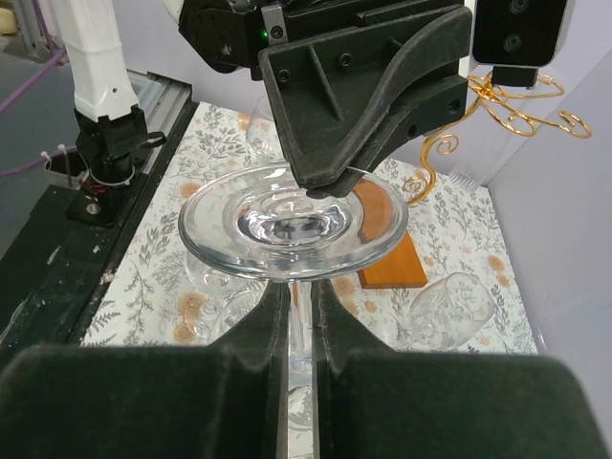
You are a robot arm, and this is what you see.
The point at x=530, y=289 is at a depth of 73 centimetres.
Between the point at x=563, y=106 and the point at x=25, y=140, the one that lies farther from the camera is the point at x=563, y=106.
Relative to the camera, the point at x=25, y=30 sits at a depth of 72 centimetres.
The distance separating the point at x=544, y=50 and the point at x=134, y=310 is roughly 51 centimetres.
Comparing the point at x=376, y=374 and the point at x=134, y=310, the more distant object is the point at x=134, y=310.
Measured from the camera, the point at x=544, y=50 is 19 centimetres away.
